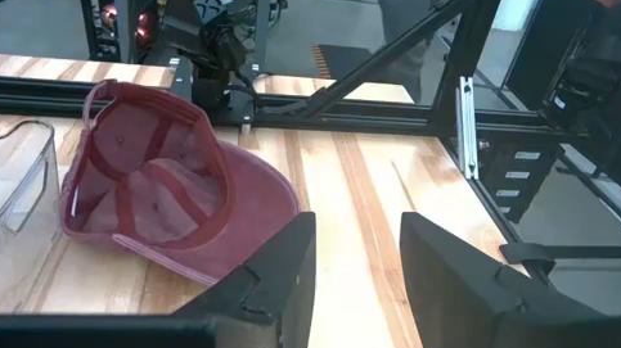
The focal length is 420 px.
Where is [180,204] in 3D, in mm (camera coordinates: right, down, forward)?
(-138, 33, 451)

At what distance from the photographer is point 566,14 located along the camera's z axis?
97.11 inches

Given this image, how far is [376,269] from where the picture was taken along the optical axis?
1.425 feet

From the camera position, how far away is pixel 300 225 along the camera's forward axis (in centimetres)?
9.7

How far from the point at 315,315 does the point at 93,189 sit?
0.878 ft

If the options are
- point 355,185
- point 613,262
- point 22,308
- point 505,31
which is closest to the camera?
point 22,308

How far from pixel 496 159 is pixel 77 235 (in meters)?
0.628

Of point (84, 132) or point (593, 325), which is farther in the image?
point (84, 132)

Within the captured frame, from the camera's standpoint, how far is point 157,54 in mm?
2403

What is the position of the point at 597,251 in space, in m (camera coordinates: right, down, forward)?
(1.242, 0.334, 1.760)

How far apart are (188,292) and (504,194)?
59.7 cm

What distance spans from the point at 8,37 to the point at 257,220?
9.449 feet

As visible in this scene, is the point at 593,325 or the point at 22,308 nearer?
the point at 593,325

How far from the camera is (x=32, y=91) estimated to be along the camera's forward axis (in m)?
0.599

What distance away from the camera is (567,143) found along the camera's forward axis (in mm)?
704

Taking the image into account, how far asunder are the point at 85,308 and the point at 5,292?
0.071 metres

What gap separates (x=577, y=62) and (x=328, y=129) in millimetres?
423

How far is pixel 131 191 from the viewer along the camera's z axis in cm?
45.3

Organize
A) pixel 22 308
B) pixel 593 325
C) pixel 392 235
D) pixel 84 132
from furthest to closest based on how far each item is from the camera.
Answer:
pixel 392 235
pixel 84 132
pixel 22 308
pixel 593 325

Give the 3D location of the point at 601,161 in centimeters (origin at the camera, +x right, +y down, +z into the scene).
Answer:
(161.9, -7.1, 225.0)

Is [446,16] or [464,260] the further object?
[446,16]

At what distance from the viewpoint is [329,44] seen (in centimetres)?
310.6

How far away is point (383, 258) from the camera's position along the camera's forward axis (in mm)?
447
